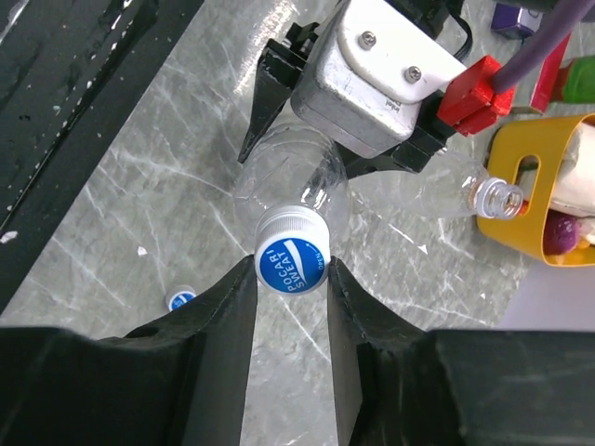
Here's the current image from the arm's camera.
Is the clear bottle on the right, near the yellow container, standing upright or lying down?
Lying on its side
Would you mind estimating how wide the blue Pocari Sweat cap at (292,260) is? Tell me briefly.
Approximately 2.7cm.
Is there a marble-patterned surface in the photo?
Yes, the grey surface has a marble pattern.
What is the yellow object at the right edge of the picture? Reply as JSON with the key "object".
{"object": "basket"}
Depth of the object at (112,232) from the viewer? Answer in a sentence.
The camera is 33.9cm from the object at (112,232).
